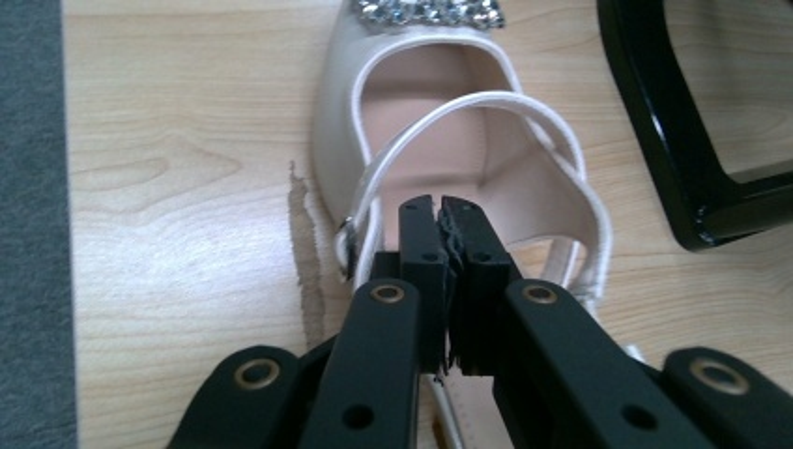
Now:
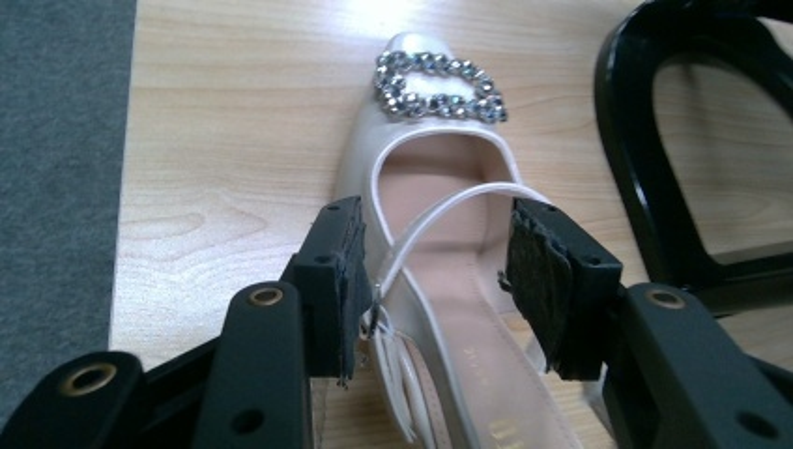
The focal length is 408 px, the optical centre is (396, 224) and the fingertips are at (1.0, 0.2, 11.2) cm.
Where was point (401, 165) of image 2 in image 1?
[387, 90]
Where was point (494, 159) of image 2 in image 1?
[492, 73]
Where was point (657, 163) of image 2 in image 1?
[669, 79]
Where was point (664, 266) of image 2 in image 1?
[680, 188]
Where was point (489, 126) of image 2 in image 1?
[484, 33]
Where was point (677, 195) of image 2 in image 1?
[692, 112]
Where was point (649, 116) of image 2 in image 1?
[661, 27]
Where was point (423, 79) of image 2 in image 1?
out of view
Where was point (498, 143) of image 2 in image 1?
[496, 52]
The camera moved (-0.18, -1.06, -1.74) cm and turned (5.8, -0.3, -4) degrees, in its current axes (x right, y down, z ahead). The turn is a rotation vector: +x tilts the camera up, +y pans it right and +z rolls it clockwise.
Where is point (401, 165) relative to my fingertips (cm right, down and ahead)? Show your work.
Same point in image 1: (387, 90)
Lens distortion: small
Corrected for the turn = (387, 90) rotated by (-5.8, 0.3, 4) degrees = (397, 134)
Disparity in y = 134 - 165 = -31 px
Pixels from centre = 134 - 224 = -90 px
Depth = (focal length * move down - pixels from centre * move ahead) / disparity = (408 * (-1.06) - (-90) * (-1.74)) / (-31) = (-432.48 - 156.6) / (-31) = -589.08 / (-31) = 19.0 cm
Right of the camera = (x - centre x) * depth / focal length = (401 - 396) * 19.0 / 408 = 0.2 cm
Down from the camera = (y - centre y) * depth / focal length = (165 - 224) * 19.0 / 408 = -2.7 cm
From the fingertips = (right, down, depth) - fingertips = (0.2, -2.7, 19.0) - (1.0, 0.2, 11.2) = (-0.8, -2.9, 7.8) cm
Would the fingertips close on that exact spot? no
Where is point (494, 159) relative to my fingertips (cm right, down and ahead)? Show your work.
Same point in image 1: (492, 73)
Lens distortion: small
Corrected for the turn = (492, 73) rotated by (-5.8, 0.3, 4) degrees = (500, 125)
Disparity in y = 125 - 159 = -34 px
Pixels from centre = 125 - 224 = -99 px
Depth = (focal length * move down - pixels from centre * move ahead) / disparity = (408 * (-1.06) - (-99) * (-1.74)) / (-34) = (-432.48 - 172.26) / (-34) = -604.74 / (-34) = 17.8 cm
Right of the camera = (x - centre x) * depth / focal length = (494 - 396) * 17.8 / 408 = 4.3 cm
Down from the camera = (y - centre y) * depth / focal length = (159 - 224) * 17.8 / 408 = -2.8 cm
From the fingertips = (right, down, depth) - fingertips = (4.3, -2.8, 17.8) - (1.0, 0.2, 11.2) = (3.3, -3.0, 6.6) cm
Would the fingertips close on that exact spot? no
